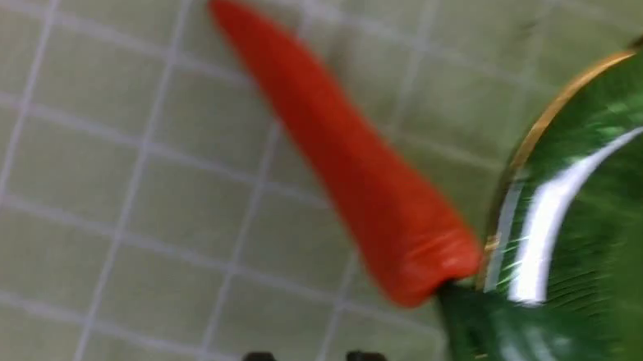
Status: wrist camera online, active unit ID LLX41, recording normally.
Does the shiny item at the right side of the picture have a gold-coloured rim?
Yes, it does.
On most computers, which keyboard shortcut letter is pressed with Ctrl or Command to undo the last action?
The letter Z
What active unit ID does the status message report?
The active unit ID is LLX41.
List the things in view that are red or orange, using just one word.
Carrot
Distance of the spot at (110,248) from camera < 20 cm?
Nope.
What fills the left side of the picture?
It is a pale green surface marked with a grid of lighter lines.
